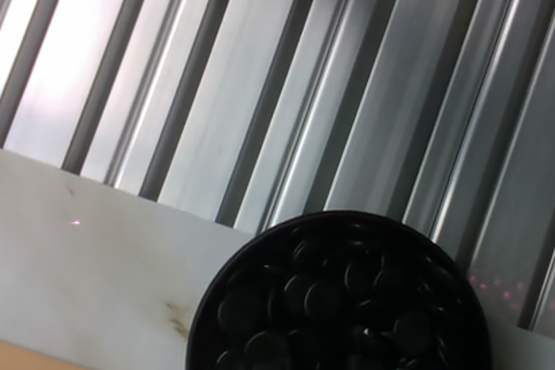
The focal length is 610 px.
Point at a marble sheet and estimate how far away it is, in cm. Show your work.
Position in the image: (50, 264)
Edge pixels: (20, 344), (77, 176)
Apparent size = √((77 - 20)² + (344 - 176)²) = 177 px
Real size ≈ 8.5 cm
Depth = focal length · real size / apparent size = 610 · 8.5 / 177 = 29.3 cm
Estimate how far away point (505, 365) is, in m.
0.303
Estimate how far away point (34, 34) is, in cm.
30.4
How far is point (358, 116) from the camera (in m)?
0.308
